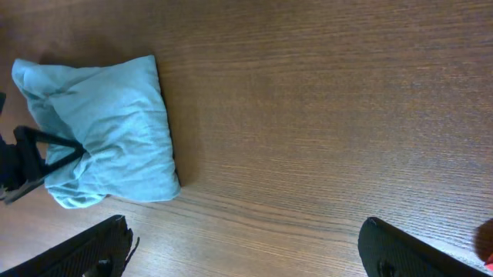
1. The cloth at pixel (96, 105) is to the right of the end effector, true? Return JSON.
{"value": false}
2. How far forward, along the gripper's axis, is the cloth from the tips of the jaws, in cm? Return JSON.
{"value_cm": 20.6}
